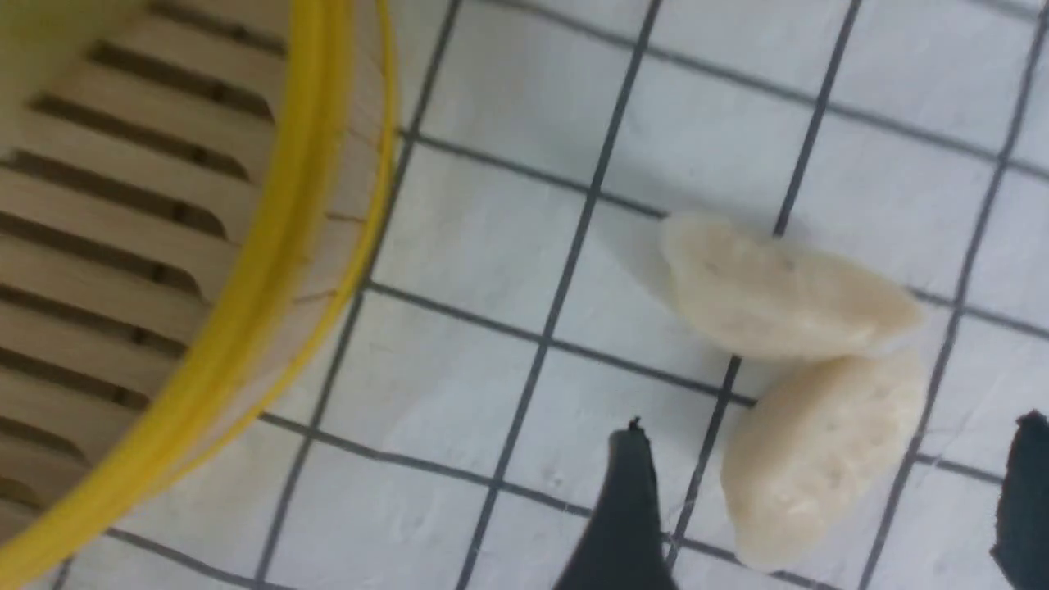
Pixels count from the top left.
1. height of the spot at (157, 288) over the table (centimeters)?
2.3 centimetres
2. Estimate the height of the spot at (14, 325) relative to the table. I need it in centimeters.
2.3 centimetres
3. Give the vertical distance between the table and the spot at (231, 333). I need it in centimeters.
6.4 centimetres
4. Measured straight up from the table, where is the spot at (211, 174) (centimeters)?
2.2 centimetres
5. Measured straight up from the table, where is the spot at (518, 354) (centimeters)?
0.0 centimetres
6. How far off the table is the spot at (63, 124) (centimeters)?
1.9 centimetres
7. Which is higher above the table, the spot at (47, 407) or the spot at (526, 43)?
the spot at (47, 407)
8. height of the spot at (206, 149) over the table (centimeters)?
2.0 centimetres
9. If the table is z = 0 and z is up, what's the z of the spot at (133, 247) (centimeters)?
2.3 centimetres
